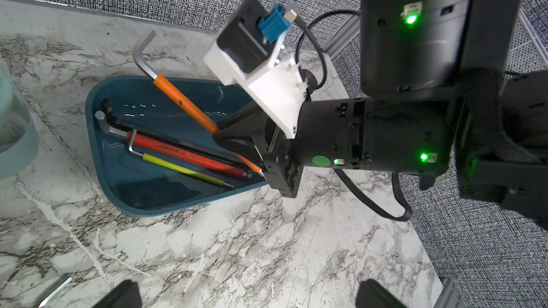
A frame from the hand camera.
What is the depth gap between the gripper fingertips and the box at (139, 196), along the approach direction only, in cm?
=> 17.6 centimetres
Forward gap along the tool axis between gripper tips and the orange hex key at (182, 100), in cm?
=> 14.3 centimetres
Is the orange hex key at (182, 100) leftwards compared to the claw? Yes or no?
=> yes
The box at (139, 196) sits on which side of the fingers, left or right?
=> left
